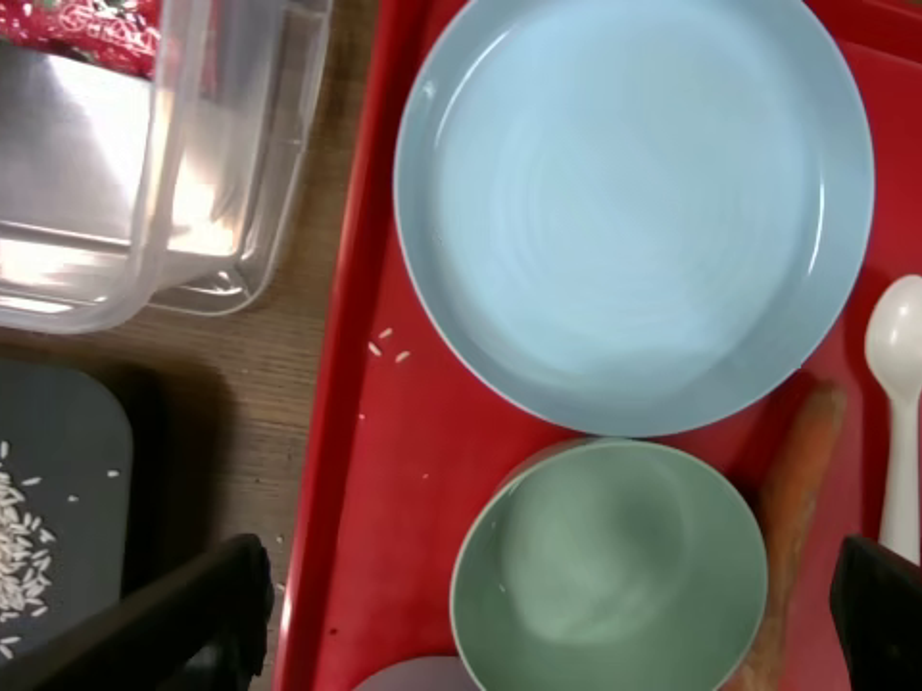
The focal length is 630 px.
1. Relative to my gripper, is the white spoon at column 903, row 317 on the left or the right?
With the gripper as reference, the white spoon at column 903, row 317 sits to the right.
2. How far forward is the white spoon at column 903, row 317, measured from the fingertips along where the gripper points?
The approach depth from the fingertips to the white spoon at column 903, row 317 is about 17.8 cm.
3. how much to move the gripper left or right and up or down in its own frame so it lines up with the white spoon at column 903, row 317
To line the gripper up with the white spoon at column 903, row 317 in its own frame, it should move 15.2 cm right and 3.5 cm down.
